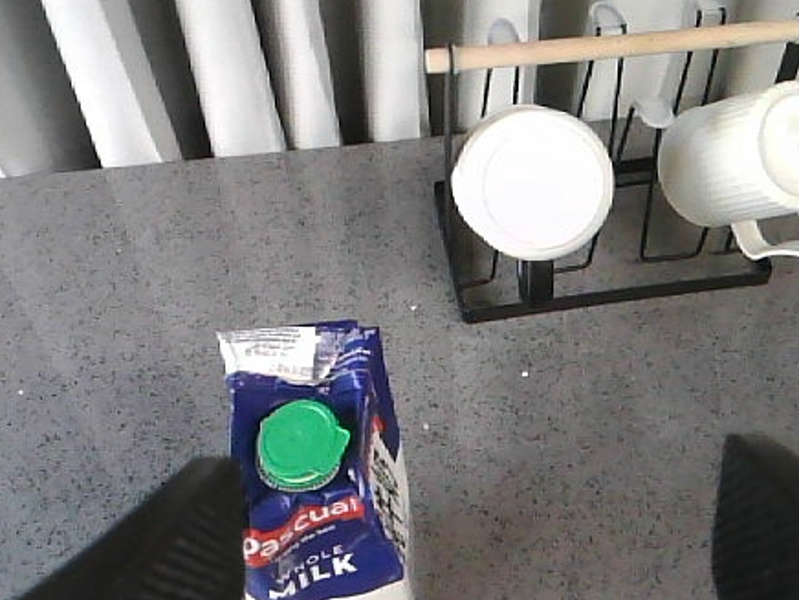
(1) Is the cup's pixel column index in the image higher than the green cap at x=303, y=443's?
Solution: Yes.
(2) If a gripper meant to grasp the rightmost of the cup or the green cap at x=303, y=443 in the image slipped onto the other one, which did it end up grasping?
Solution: The green cap.
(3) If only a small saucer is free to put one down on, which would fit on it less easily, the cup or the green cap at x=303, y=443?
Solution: The cup.
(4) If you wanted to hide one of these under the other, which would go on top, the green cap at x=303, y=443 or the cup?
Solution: The cup.
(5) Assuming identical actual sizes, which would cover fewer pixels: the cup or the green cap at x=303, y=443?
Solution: The cup.
